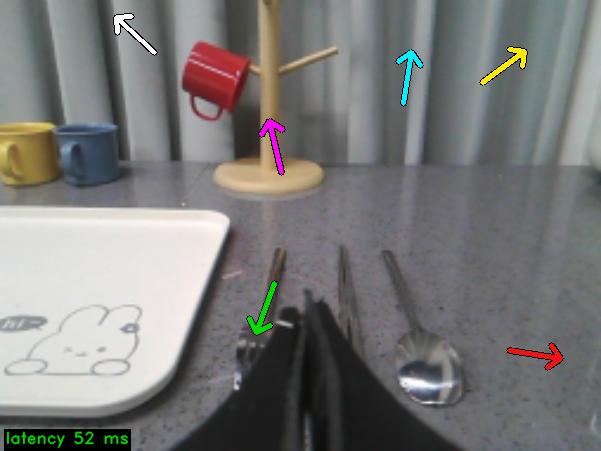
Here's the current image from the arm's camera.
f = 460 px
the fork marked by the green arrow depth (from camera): 11.0 in.
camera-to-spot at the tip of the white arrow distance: 25.4 in.
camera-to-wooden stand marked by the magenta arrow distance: 24.2 in.
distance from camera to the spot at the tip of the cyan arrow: 26.4 in.
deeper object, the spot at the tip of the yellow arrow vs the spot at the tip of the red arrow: The spot at the tip of the yellow arrow.
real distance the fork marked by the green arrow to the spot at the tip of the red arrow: 7.1 in.
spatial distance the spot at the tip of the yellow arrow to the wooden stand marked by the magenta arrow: 15.4 in.
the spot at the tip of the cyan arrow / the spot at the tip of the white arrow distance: 16.4 in.
